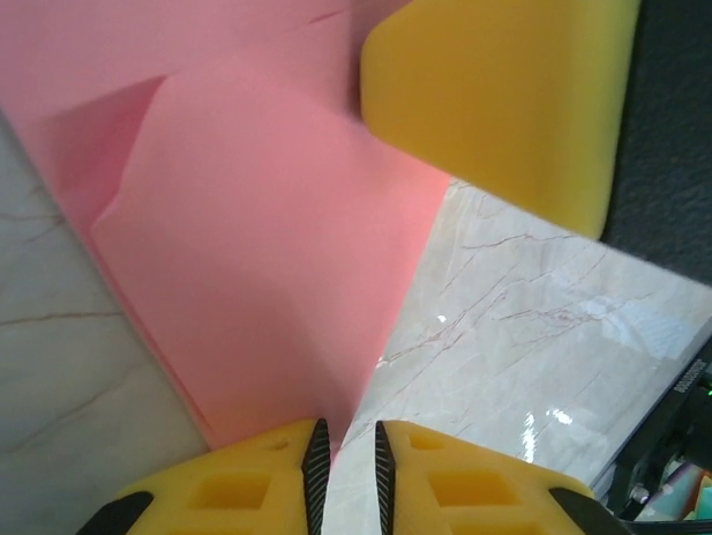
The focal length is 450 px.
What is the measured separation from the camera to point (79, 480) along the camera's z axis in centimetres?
6.3

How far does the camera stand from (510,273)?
0.406 ft

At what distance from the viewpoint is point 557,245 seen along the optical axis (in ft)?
0.452

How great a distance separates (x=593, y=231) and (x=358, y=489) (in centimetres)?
8.7

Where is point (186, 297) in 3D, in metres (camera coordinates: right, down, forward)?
(-0.025, 0.004, 0.065)

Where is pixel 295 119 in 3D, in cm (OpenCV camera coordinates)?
(-0.9, -2.2, 6.8)

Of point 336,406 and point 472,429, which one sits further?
point 472,429

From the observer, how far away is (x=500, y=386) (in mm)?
142

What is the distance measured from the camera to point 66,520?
0.063 meters

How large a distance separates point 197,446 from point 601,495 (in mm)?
306

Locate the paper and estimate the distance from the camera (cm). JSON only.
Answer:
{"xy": [259, 247], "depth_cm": 7.0}

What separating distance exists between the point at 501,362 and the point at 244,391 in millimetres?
88

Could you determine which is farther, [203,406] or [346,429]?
[346,429]

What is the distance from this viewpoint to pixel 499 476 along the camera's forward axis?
2.65 inches

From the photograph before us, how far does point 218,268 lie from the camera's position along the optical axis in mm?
67

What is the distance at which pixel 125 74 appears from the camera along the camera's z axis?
52mm

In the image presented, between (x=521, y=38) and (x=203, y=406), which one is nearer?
(x=521, y=38)
